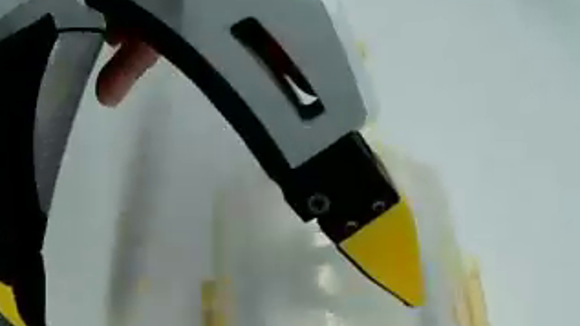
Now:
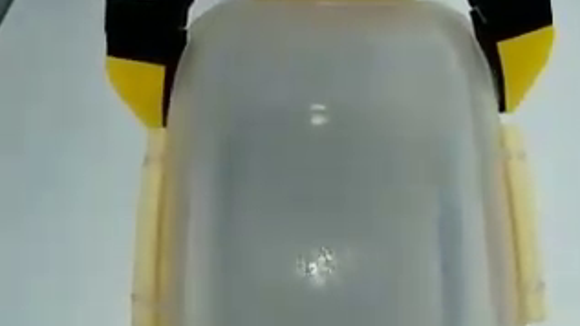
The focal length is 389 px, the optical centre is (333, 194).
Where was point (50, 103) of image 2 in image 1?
[181, 119]
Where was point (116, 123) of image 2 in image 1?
hidden
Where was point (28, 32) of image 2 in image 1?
hidden
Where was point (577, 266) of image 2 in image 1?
out of view
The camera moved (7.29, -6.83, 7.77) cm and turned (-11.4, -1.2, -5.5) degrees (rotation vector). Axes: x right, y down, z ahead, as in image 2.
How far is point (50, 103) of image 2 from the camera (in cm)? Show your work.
In image 1: (181, 119)
Lens distortion: too large to triangulate
Depth ≈ 19.2 cm
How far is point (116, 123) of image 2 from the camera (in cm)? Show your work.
In image 1: hidden, so can't triangulate
Depth ≈ 18.8 cm
